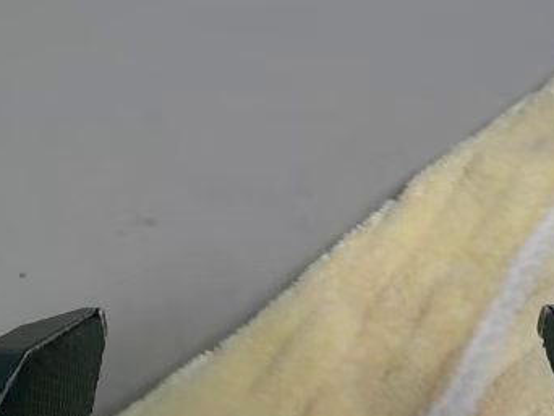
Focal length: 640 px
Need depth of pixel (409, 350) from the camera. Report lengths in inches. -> Around 6 inches.
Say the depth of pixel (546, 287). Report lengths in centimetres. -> Roughly 17 centimetres from the viewpoint.
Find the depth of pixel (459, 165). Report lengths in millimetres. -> About 203 millimetres.
